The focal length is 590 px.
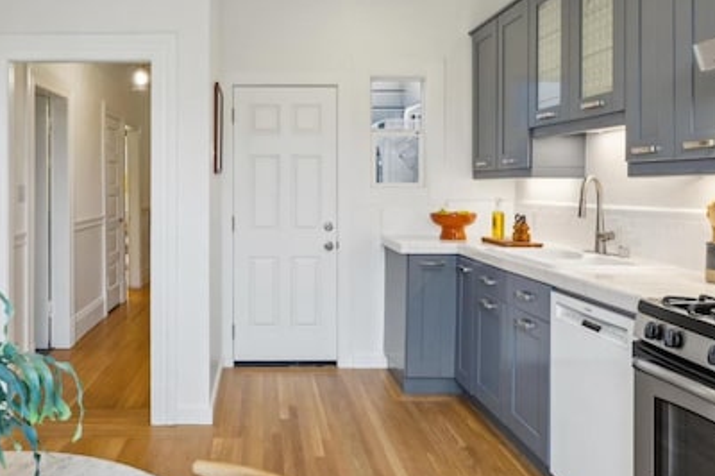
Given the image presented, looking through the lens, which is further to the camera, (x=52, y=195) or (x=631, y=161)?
(x=52, y=195)

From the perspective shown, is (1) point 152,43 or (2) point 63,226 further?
(2) point 63,226

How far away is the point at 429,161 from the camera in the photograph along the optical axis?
429 cm

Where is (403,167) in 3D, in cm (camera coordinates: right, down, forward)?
(32, -52, 434)

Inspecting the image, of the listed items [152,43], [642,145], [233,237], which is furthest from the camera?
[233,237]

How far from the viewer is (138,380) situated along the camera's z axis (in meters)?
3.95

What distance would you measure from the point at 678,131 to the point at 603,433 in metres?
1.15

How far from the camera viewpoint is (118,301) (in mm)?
6248

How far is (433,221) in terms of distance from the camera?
418cm

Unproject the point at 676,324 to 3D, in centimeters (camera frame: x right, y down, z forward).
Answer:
(91, 24, 183)

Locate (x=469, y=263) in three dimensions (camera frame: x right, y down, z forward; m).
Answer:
(0.64, 0.14, 3.60)

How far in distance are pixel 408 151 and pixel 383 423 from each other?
1.93 metres

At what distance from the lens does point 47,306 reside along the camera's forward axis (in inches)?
178

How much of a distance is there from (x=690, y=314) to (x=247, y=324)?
119 inches

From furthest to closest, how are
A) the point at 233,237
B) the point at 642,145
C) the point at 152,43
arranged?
the point at 233,237 → the point at 152,43 → the point at 642,145

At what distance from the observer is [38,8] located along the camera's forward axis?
2.99 meters

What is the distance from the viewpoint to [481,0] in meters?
4.26

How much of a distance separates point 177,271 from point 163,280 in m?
0.09

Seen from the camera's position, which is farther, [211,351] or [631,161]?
[211,351]

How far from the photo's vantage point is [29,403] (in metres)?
0.79

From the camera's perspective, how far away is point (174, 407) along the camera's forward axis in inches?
127

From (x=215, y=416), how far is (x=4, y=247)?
1501 millimetres

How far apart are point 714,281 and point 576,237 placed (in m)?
1.25
